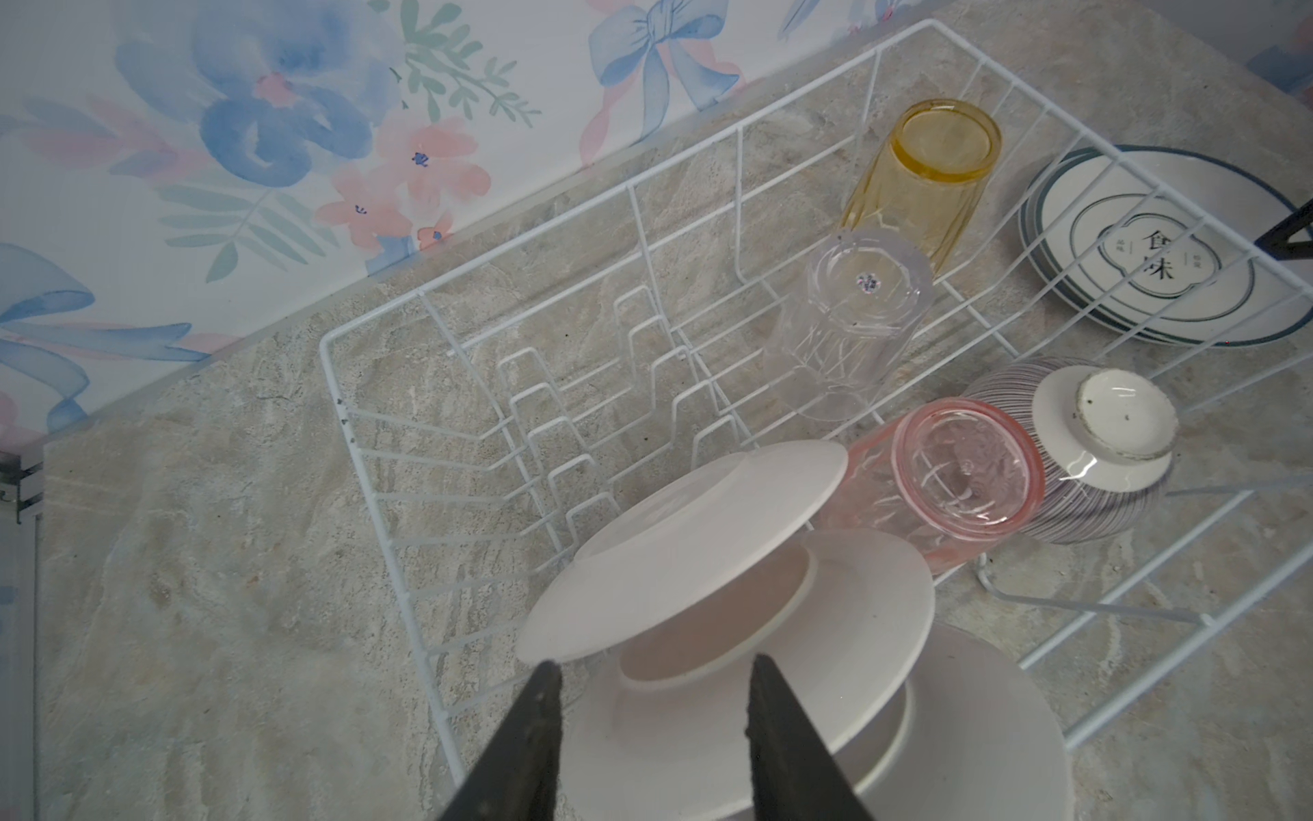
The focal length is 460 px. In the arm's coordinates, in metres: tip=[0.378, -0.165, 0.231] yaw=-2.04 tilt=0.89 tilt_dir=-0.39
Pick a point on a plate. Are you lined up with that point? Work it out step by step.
Plate: at (654, 748)
Where the gripper would land if it went straight down: (666, 665)
Offset right in the image ≈ -0.004 m
Offset up in the image ≈ -0.022 m
Image right, in the arm's axes = (cos(yaw), sin(yaw)) = (cos(-2.04), sin(-2.04)) = (-0.452, -0.892)
Image up, in the arm's axes = (-sin(yaw), cos(yaw)) = (0.892, -0.452)
Move = offset right · image right + offset up · image up = -0.004 · (-0.452, -0.892) + (-0.022) · (0.892, -0.452) = (-0.018, 0.014) m
New position = tip + move = (0.378, -0.165) + (-0.018, 0.014) = (0.360, -0.151) m
Distance to move = √((-0.018)² + 0.014²) = 0.023 m
Lined up (within 0.02 m)? 0.023 ≥ 0.02, so no
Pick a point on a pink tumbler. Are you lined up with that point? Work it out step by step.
Pink tumbler: at (941, 483)
Where the gripper would land if it went straight down: (666, 665)
Offset right in the image ≈ 0.126 m
Offset up in the image ≈ 0.067 m
Image right, in the arm's axes = (cos(yaw), sin(yaw)) = (cos(-2.04), sin(-2.04)) = (-0.452, -0.892)
Image up, in the arm's axes = (-sin(yaw), cos(yaw)) = (0.892, -0.452)
Move = offset right · image right + offset up · image up = 0.126 · (-0.452, -0.892) + 0.067 · (0.892, -0.452) = (0.003, -0.143) m
New position = tip + move = (0.378, -0.165) + (0.003, -0.143) = (0.381, -0.308) m
Distance to move = √(0.003² + (-0.143)²) = 0.143 m
Lined up (within 0.02 m)? 0.143 ≥ 0.02, so no
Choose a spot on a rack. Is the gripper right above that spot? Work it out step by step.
Rack: at (540, 386)
Where the gripper would land if it went straight down: (666, 665)
Offset right in the image ≈ -0.101 m
Offset up in the image ≈ 0.183 m
Image right, in the arm's axes = (cos(yaw), sin(yaw)) = (cos(-2.04), sin(-2.04)) = (-0.452, -0.892)
Image up, in the arm's axes = (-sin(yaw), cos(yaw)) = (0.892, -0.452)
Move = offset right · image right + offset up · image up = -0.101 · (-0.452, -0.892) + 0.183 · (0.892, -0.452) = (0.209, 0.007) m
New position = tip + move = (0.378, -0.165) + (0.209, 0.007) = (0.587, -0.158) m
Distance to move = √(0.209² + 0.007²) = 0.209 m
Lined up (within 0.02 m)? 0.209 ≥ 0.02, so no
